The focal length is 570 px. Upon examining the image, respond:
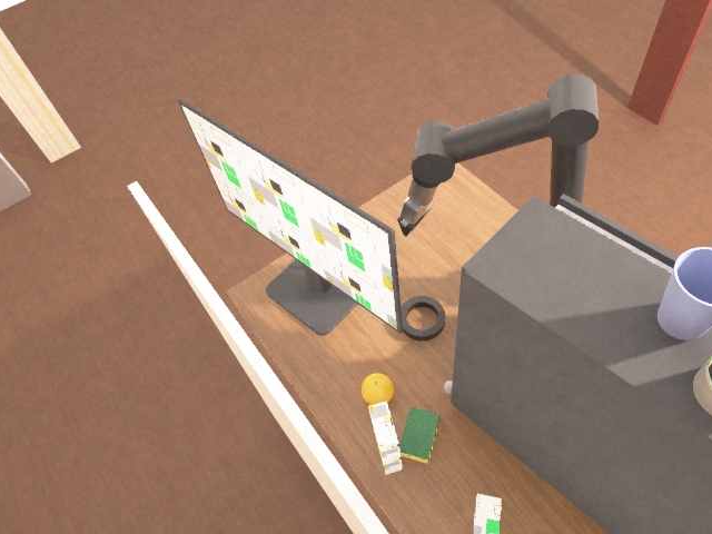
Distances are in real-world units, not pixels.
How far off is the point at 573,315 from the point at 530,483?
0.537 metres

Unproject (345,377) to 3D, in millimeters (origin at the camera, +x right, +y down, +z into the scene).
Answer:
(-25, 256, 1327)

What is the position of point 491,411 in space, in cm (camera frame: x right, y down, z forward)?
(26.3, 28.1, 111.6)

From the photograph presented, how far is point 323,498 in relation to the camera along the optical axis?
2.003 meters

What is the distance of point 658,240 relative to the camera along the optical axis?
2454mm

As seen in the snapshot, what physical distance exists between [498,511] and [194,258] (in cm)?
193.9

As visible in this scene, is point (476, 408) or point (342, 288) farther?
point (342, 288)

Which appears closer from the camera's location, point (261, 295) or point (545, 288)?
point (545, 288)

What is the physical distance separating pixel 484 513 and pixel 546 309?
20.63 inches

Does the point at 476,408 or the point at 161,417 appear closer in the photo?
the point at 476,408

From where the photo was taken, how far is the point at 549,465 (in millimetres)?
1083

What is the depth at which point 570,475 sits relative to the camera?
3.414ft

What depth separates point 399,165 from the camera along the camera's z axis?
2.864 metres

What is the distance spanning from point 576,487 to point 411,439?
32.8cm

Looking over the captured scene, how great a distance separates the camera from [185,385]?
2306 millimetres

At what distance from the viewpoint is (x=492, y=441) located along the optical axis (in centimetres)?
121.0

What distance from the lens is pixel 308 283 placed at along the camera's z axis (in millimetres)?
1473

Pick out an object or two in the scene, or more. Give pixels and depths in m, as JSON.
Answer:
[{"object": "cup", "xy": [708, 285], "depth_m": 0.722}, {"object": "sponge", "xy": [418, 435], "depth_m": 1.201}, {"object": "monitor", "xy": [304, 231], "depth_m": 1.217}, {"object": "box", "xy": [386, 437], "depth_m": 1.052}]
